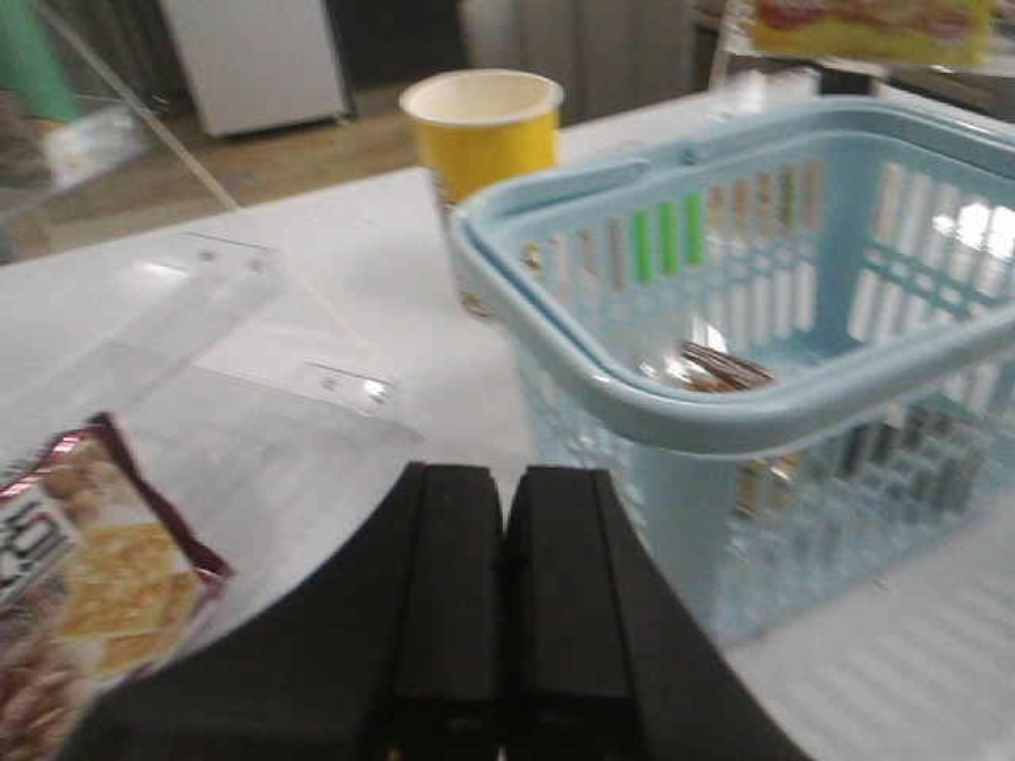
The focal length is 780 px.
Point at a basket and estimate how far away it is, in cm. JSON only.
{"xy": [822, 238], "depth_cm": 53.8}
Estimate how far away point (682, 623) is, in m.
0.081
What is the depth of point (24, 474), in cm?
36.4
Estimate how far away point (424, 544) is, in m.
0.093
